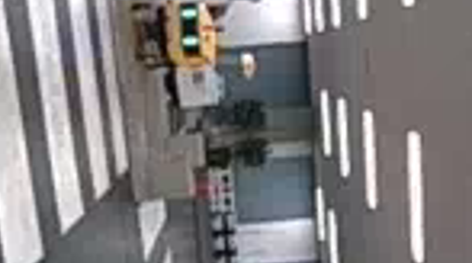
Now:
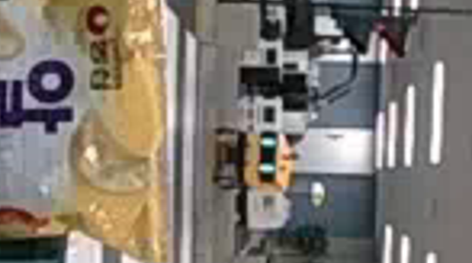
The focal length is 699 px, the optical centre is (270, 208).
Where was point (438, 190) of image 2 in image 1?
[367, 45]
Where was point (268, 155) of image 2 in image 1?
[189, 27]
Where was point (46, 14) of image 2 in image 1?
out of view
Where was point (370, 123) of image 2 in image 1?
out of view
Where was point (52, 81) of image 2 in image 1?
out of view
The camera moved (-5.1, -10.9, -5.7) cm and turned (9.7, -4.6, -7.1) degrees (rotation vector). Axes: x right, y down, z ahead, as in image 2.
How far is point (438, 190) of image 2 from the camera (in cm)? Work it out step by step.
Same point in image 1: (367, 45)
Lens distortion: small
Corrected for the turn = (367, 45) rotated by (-9.7, 4.6, 7.1) degrees = (434, 181)
Disparity in y = 181 - 190 = -9 px, too small to triangulate
Depth by eye: about 844.8 cm
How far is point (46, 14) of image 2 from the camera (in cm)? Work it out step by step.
Same point in image 1: out of view, so can't triangulate
Depth by eye: about 40.8 cm
